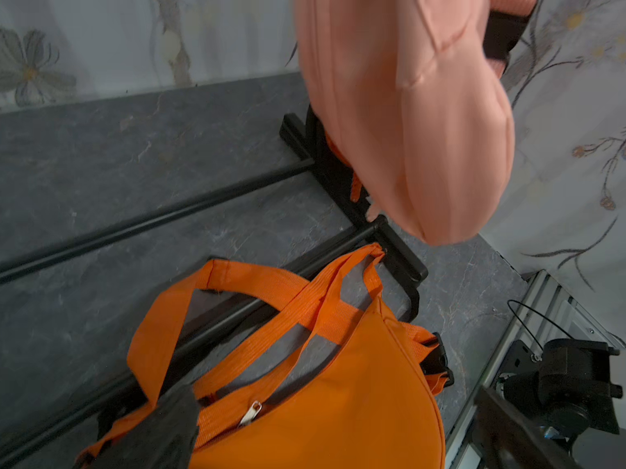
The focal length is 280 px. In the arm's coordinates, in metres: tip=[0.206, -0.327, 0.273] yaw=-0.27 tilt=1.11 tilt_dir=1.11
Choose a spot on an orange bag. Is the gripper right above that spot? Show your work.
Orange bag: at (355, 434)
Spot straight below the gripper: (257, 429)
Gap right in the picture ≈ 0.102 m
Gap up in the picture ≈ -0.004 m
Picture right, in the arm's axes = (cos(yaw), sin(yaw)) = (cos(-0.27), sin(-0.27)) = (0.964, -0.267)
Picture up, in the arm's axes = (-sin(yaw), cos(yaw)) = (0.267, 0.964)
Move = gap right × picture right + gap up × picture up = 0.102 × (0.964, -0.267) + (-0.004) × (0.267, 0.964) = (0.097, -0.031) m
New position = tip + move = (0.206, -0.327) + (0.097, -0.031) = (0.303, -0.358) m
Length of the move = √(0.097² + (-0.031)²) = 0.102 m
Lined up (within 0.02 m)? 0.102 ≥ 0.02, so no
